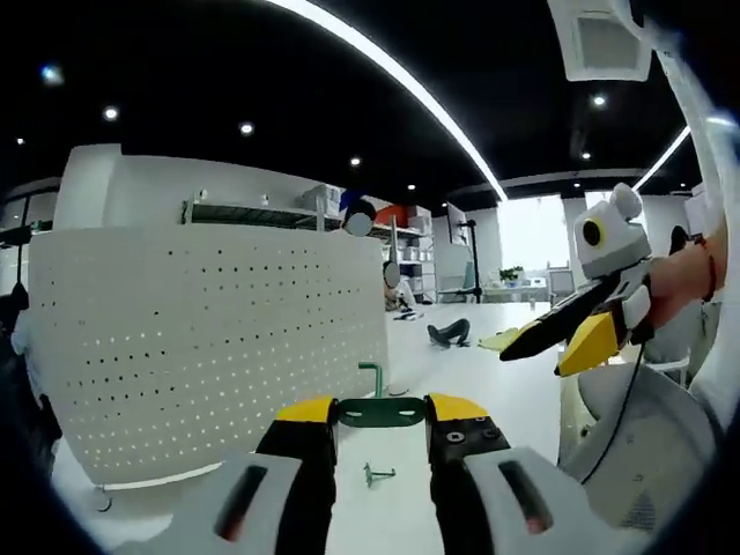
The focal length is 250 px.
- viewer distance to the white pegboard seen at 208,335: 27.9 cm.
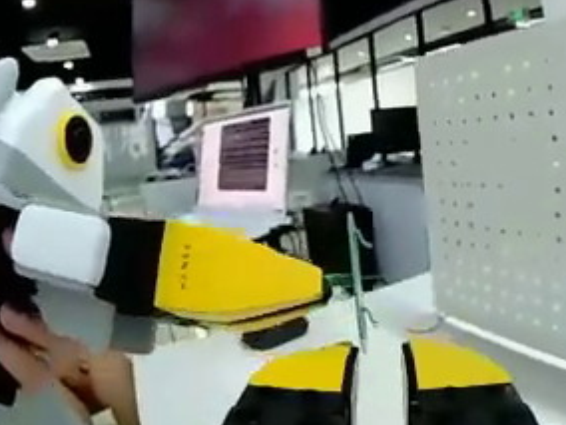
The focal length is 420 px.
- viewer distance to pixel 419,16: 439.4 cm.
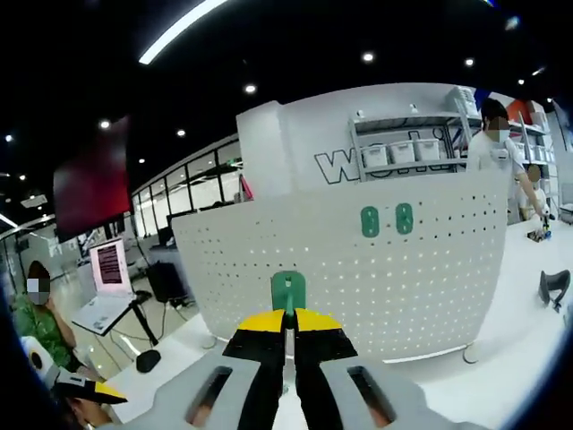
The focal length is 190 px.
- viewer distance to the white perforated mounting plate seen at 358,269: 27.3 cm.
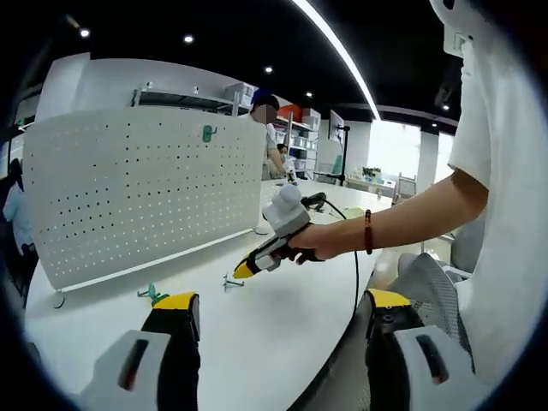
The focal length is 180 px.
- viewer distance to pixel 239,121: 47.2 cm.
